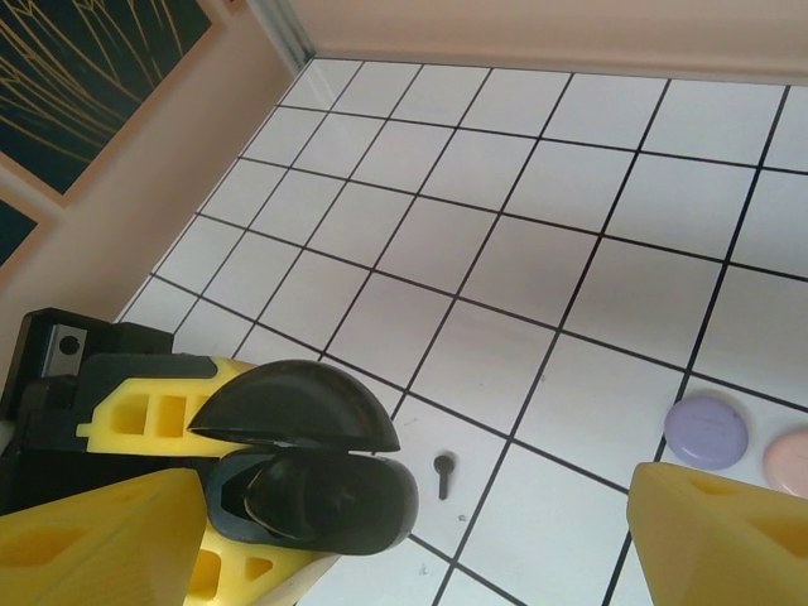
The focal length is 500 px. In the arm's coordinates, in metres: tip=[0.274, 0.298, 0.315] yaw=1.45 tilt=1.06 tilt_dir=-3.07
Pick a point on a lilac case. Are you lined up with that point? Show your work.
Lilac case: at (706, 431)
Going straight down, the gripper lands at: (563, 584)
Offset right in the picture ≈ 0.110 m
Offset up in the picture ≈ 0.084 m
Picture right, in the arm's axes = (cos(yaw), sin(yaw)) = (cos(1.45), sin(1.45)) = (0.121, 0.993)
Picture up, in the arm's axes = (-sin(yaw), cos(yaw)) = (-0.993, 0.121)
Move = offset right · picture right + offset up · picture up = 0.110 · (0.121, 0.993) + 0.084 · (-0.993, 0.121) = (-0.070, 0.119) m
New position = tip + move = (0.274, 0.298) + (-0.070, 0.119) = (0.204, 0.417) m
Distance to move = √((-0.070)² + 0.119²) = 0.138 m
Lined up (within 0.02 m)? 0.138 ≥ 0.02, so no
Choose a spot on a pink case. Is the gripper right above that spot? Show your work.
Pink case: at (789, 458)
Going straight down, the gripper lands at: (563, 584)
Offset right in the picture ≈ 0.150 m
Offset up in the picture ≈ 0.062 m
Picture right, in the arm's axes = (cos(yaw), sin(yaw)) = (cos(1.45), sin(1.45)) = (0.121, 0.993)
Picture up, in the arm's axes = (-sin(yaw), cos(yaw)) = (-0.993, 0.121)
Move = offset right · picture right + offset up · picture up = 0.150 · (0.121, 0.993) + 0.062 · (-0.993, 0.121) = (-0.043, 0.156) m
New position = tip + move = (0.274, 0.298) + (-0.043, 0.156) = (0.231, 0.454) m
Distance to move = √((-0.043)² + 0.156²) = 0.162 m
Lined up (within 0.02 m)? 0.162 ≥ 0.02, so no
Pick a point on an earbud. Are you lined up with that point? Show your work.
Earbud: at (442, 471)
Going straight down, the gripper lands at: (563, 584)
Offset right in the picture ≈ -0.078 m
Offset up in the picture ≈ 0.080 m
Picture right, in the arm's axes = (cos(yaw), sin(yaw)) = (cos(1.45), sin(1.45)) = (0.121, 0.993)
Picture up, in the arm's axes = (-sin(yaw), cos(yaw)) = (-0.993, 0.121)
Move = offset right · picture right + offset up · picture up = -0.078 · (0.121, 0.993) + 0.080 · (-0.993, 0.121) = (-0.089, -0.068) m
New position = tip + move = (0.274, 0.298) + (-0.089, -0.068) = (0.185, 0.230) m
Distance to move = √((-0.089)² + (-0.068)²) = 0.112 m
Lined up (within 0.02 m)? 0.112 ≥ 0.02, so no
